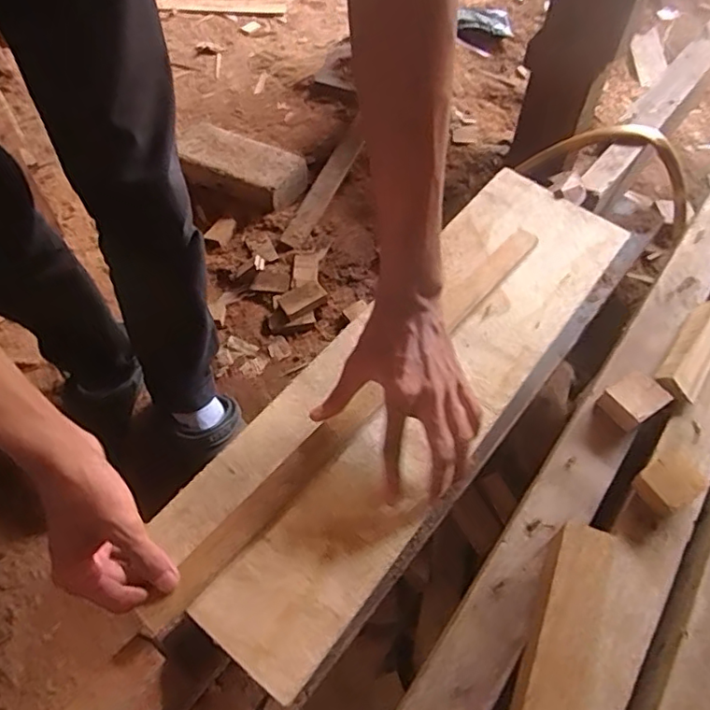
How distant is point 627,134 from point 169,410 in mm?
786

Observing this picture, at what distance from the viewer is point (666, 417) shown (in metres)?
0.542

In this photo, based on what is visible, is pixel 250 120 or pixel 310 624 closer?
pixel 310 624

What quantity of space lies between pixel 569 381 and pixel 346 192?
67.1 centimetres

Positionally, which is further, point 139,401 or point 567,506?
point 139,401

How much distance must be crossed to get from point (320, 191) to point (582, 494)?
97.2 centimetres

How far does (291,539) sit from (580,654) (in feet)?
0.727

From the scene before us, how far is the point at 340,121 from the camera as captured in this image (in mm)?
1465

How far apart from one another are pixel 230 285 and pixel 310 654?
2.801 ft

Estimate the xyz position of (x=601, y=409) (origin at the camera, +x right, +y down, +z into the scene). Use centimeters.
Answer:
(22.9, 5.1, 53.6)

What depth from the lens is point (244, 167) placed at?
1.260m

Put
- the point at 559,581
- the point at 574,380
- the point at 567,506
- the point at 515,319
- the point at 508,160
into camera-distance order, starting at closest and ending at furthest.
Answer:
the point at 559,581
the point at 567,506
the point at 515,319
the point at 574,380
the point at 508,160

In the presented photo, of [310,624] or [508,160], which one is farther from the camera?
[508,160]

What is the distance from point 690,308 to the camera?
2.011ft

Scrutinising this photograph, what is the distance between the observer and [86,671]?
0.785 m

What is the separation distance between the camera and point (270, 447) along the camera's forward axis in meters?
0.504

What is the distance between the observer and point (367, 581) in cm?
44.8

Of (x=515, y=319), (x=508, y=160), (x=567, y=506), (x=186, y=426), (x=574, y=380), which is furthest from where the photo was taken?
(x=508, y=160)

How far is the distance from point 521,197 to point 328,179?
715 millimetres

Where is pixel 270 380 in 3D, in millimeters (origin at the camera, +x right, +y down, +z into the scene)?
(-154, 46, 1049)

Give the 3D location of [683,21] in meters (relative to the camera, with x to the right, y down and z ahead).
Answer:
(1.107, -1.123, 1.901)

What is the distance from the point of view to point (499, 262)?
0.625 meters

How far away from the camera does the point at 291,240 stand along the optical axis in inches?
47.61
